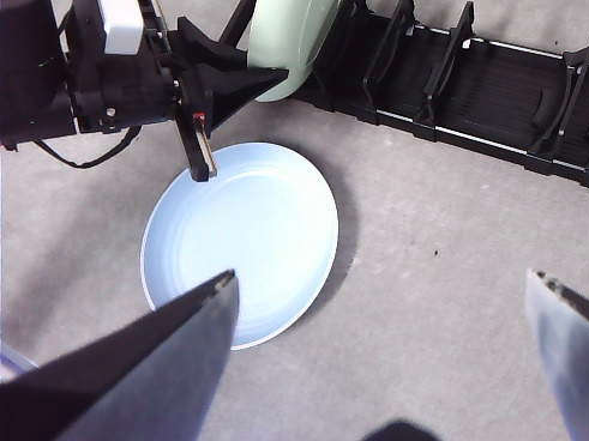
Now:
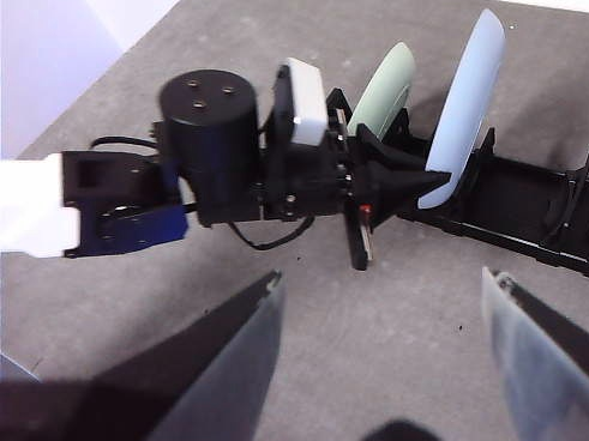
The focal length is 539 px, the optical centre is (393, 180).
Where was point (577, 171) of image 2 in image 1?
[578, 54]
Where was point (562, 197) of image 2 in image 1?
[557, 87]
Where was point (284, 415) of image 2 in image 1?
[242, 358]
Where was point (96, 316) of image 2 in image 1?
[25, 252]
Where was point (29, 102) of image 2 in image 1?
out of view
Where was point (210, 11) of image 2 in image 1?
out of view
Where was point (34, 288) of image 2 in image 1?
out of view
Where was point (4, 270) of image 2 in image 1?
out of view
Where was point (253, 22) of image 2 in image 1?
out of view
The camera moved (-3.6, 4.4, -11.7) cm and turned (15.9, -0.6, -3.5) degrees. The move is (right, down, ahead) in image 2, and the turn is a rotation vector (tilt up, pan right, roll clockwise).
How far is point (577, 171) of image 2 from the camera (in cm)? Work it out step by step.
Match in image 1: (578, 54)
Lens distortion: small
Corrected for the turn = (578, 54) rotated by (-15.9, 0.6, 3.5) degrees = (583, 217)
Parallax in y = 217 - 171 = 46 px
Pixels from centre = 217 - 180 = 37 px
Depth = (focal length · move down - pixels from centre · move ahead) / parallax = (539 · 4.4 - 37 · (-11.7)) / 46 = (2371.6 - (-432.9)) / 46 = 2804.5 / 46 = 61.0 cm
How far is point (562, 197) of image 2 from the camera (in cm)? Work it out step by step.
Match in image 1: (557, 87)
Lens distortion: small
Corrected for the turn = (557, 87) rotated by (-15.9, 0.6, 3.5) degrees = (563, 248)
Parallax in y = 248 - 197 = 51 px
Pixels from centre = 248 - 180 = 68 px
Depth = (focal length · move down - pixels from centre · move ahead) / parallax = (539 · 4.4 - 68 · (-11.7)) / 51 = (2371.6 - (-795.6)) / 51 = 3167.2 / 51 = 62.1 cm
